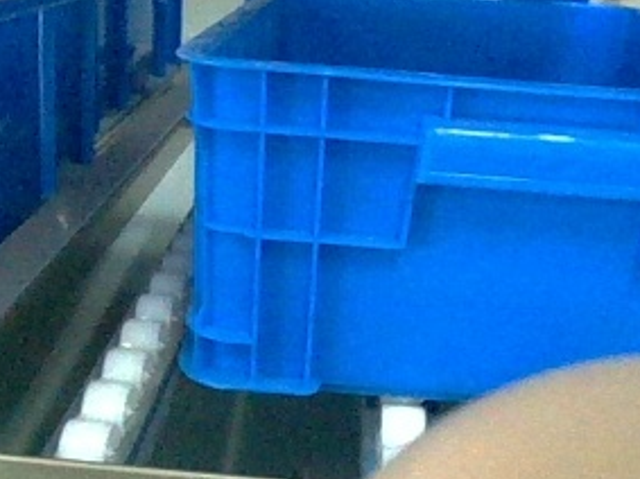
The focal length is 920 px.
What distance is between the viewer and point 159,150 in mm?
827

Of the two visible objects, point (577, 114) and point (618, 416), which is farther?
point (577, 114)

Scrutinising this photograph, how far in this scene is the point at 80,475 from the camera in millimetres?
355

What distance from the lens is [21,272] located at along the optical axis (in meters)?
0.52

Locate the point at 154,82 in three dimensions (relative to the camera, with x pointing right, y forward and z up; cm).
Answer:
(-20.1, 111.8, 19.2)

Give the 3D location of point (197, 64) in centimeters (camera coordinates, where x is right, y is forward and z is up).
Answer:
(-5.1, 38.3, 7.3)

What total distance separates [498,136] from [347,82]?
66 mm

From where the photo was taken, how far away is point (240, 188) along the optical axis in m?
0.40

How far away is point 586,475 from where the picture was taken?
0.07 m

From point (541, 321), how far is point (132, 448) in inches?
7.88

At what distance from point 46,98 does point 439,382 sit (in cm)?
36.4

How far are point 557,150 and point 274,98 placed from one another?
0.388 feet

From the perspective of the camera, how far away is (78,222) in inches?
24.22

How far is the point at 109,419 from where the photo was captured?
438 mm

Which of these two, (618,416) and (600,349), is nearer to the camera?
(618,416)

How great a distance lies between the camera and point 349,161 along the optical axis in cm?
39.3

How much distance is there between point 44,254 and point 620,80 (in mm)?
499

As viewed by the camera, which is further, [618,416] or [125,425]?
[125,425]

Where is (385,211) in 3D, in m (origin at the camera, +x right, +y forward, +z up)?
(0.029, 0.401, 0.012)

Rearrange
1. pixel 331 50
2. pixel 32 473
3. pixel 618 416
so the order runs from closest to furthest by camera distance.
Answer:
pixel 618 416 → pixel 32 473 → pixel 331 50

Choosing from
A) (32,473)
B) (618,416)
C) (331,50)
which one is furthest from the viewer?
(331,50)

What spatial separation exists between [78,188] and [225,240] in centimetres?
30.4

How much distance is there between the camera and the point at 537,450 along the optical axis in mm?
78
